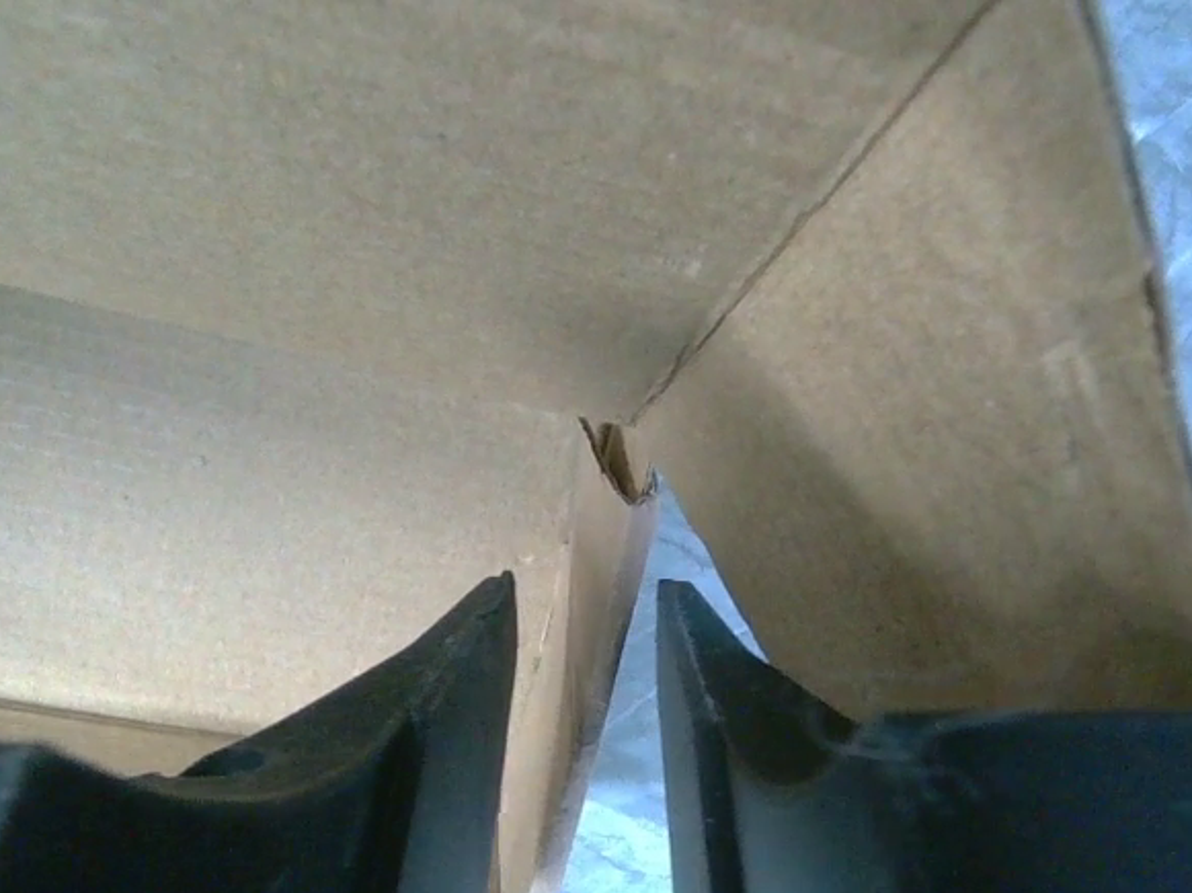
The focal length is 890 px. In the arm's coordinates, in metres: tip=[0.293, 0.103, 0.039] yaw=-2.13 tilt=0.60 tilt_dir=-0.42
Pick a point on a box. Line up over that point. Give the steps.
Box: at (282, 421)
Spot straight below the gripper: (595, 576)
Offset right in the picture ≈ -0.062 m
Offset up in the picture ≈ 0.025 m
Picture right, in the arm's axes = (cos(yaw), sin(yaw)) = (cos(-2.13), sin(-2.13)) = (-0.531, -0.848)
Picture up, in the arm's axes = (-sin(yaw), cos(yaw)) = (0.848, -0.531)
Move = offset right * picture right + offset up * picture up = -0.062 * (-0.531, -0.848) + 0.025 * (0.848, -0.531) = (0.054, 0.039) m
Target = tip + move = (0.293, 0.103) + (0.054, 0.039) = (0.347, 0.142) m
Distance to move = sqrt(0.054^2 + 0.039^2) = 0.067 m
Lined up already (within 0.02 m)? 0.067 >= 0.02, so no
